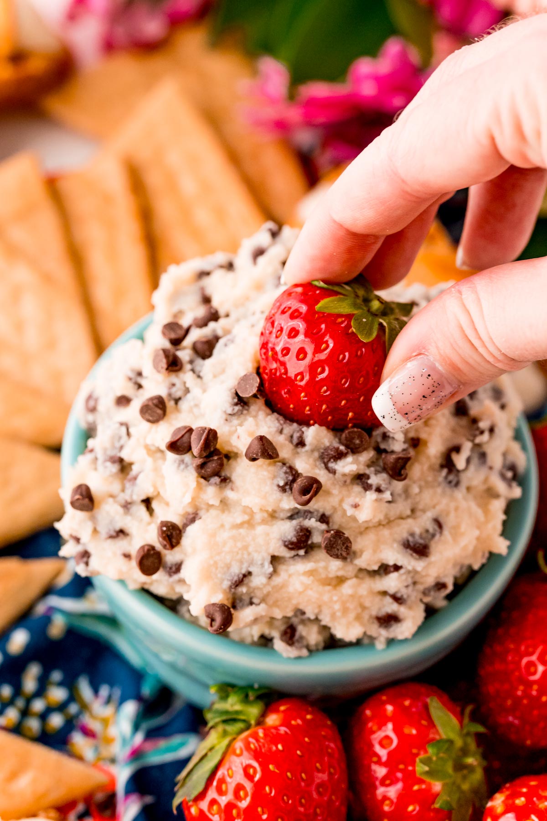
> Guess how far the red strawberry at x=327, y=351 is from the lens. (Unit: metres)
0.218 metres.
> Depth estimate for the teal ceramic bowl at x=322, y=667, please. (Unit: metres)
0.229 metres.
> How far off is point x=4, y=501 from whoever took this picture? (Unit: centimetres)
30.1 centimetres.
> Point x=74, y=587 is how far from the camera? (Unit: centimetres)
29.4 centimetres.
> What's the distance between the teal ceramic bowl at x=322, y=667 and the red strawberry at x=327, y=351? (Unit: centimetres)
6.4 centimetres.
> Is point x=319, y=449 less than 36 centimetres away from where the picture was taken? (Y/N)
Y.
